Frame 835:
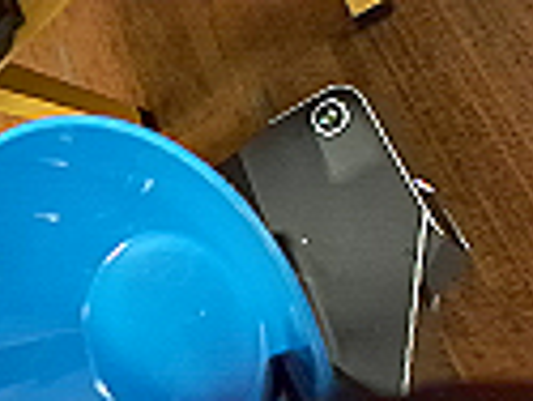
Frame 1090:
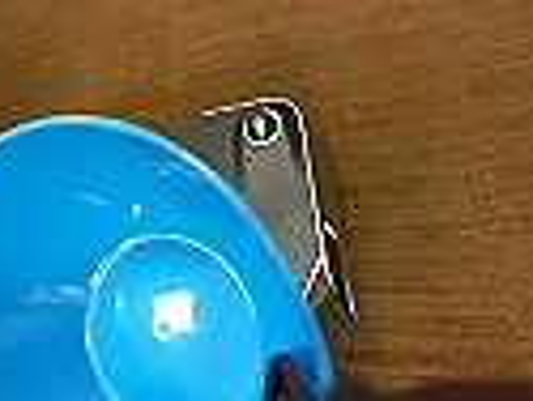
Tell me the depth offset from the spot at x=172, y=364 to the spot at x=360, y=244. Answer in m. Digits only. 0.585
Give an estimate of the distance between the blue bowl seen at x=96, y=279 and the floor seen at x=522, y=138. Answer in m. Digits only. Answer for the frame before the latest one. 0.788
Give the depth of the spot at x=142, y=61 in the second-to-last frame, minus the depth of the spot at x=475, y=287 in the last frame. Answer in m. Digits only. 0.438
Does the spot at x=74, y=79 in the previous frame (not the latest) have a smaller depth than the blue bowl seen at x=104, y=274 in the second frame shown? No
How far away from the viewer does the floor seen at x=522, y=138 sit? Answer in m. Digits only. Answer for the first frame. 0.734
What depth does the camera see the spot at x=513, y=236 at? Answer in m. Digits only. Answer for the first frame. 0.736
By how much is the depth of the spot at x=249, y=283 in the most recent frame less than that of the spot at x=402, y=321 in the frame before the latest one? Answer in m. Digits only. 0.345
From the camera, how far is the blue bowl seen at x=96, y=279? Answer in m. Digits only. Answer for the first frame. 0.188
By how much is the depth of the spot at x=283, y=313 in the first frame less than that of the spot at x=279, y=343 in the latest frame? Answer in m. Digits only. 0.039
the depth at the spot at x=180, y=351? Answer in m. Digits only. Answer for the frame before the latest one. 0.166
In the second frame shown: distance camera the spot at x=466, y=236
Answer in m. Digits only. 0.734
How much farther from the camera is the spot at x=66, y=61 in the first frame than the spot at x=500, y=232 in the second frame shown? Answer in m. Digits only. 0.599
